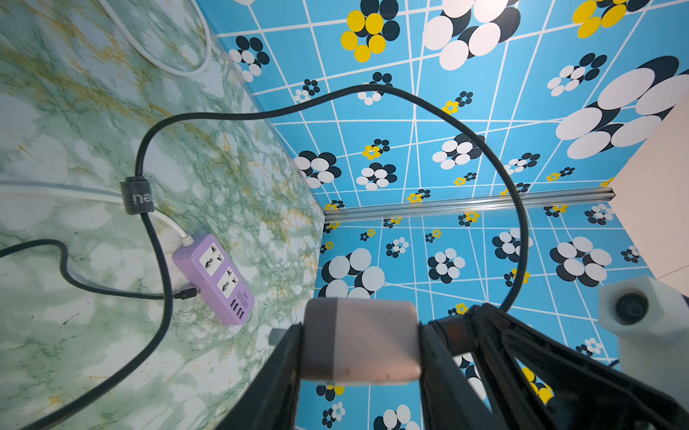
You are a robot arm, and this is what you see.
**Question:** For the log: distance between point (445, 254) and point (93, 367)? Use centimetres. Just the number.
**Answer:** 80.3

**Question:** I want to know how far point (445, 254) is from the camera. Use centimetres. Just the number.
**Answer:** 81.2

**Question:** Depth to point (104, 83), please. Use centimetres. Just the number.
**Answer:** 26.7

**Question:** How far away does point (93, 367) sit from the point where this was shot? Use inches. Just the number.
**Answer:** 9.4

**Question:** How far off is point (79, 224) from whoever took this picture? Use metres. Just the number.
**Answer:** 0.238

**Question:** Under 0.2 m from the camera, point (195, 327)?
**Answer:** No

